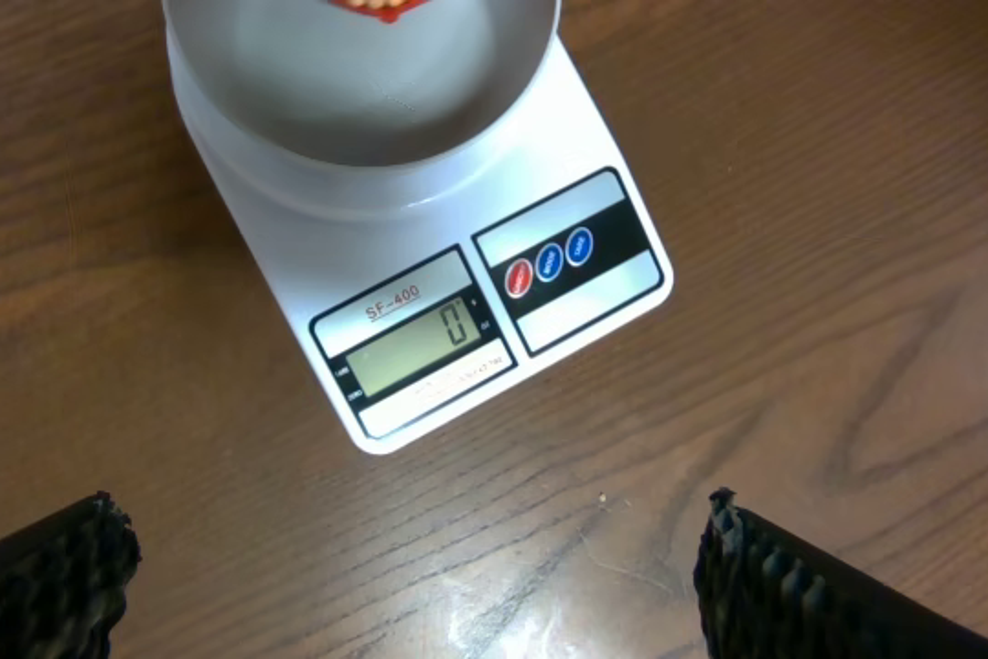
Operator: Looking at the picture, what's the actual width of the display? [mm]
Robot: 18
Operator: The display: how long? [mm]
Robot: 52
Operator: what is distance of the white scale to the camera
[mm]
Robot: 237
